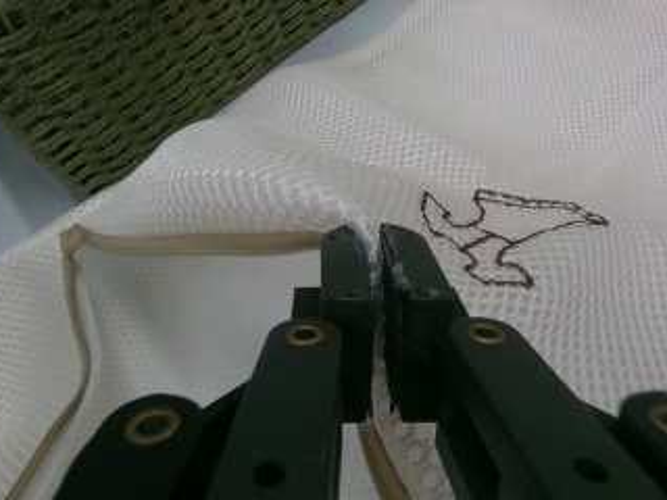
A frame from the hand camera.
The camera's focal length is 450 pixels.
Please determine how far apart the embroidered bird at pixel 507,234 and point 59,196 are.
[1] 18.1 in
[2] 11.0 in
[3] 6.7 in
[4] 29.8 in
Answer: 2
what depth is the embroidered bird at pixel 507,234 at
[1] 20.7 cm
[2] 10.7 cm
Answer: 1
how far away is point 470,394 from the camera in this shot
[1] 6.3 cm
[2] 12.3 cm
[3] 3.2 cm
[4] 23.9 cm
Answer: 1
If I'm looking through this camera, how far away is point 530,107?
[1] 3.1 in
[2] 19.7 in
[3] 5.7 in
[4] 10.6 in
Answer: 4
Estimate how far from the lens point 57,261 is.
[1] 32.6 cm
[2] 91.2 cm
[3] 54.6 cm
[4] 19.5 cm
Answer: 4
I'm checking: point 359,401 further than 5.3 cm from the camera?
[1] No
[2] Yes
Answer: 2
